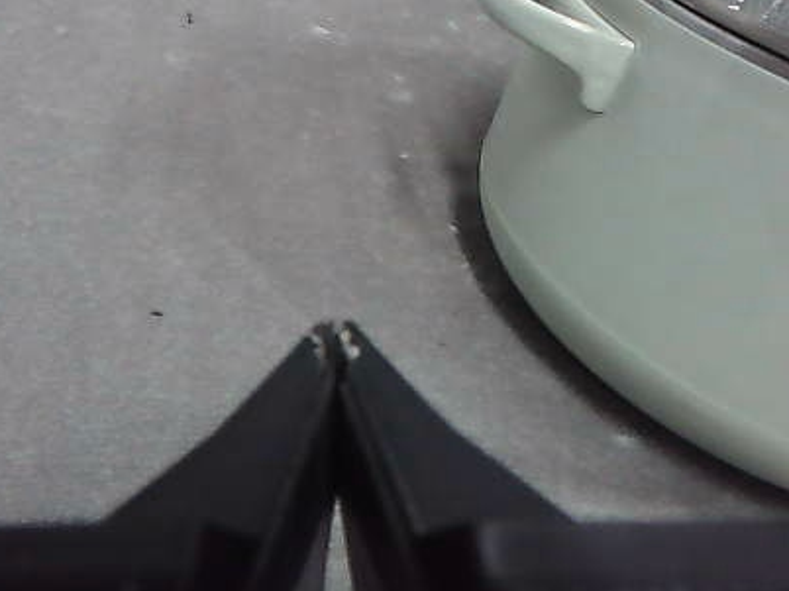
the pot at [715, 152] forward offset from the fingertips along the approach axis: 4.8 in
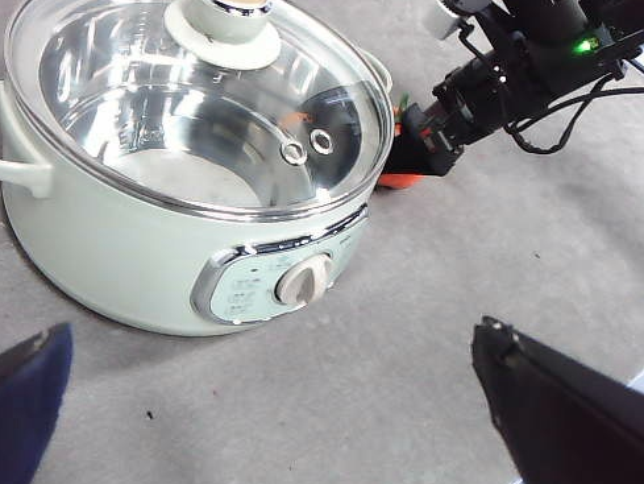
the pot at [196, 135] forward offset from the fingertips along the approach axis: 14.7 in
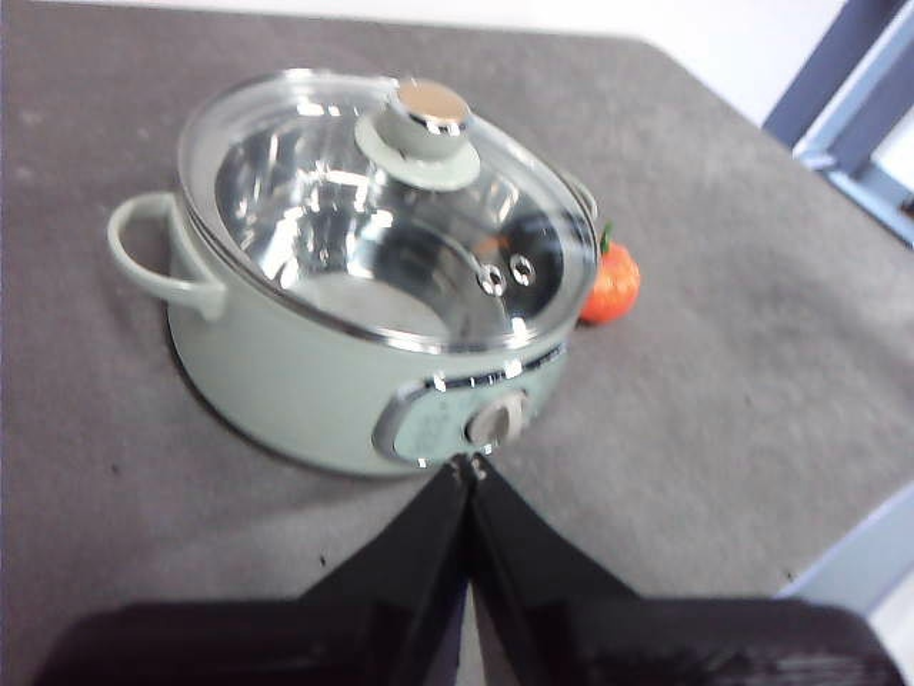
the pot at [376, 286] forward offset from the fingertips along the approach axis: 14.5 in
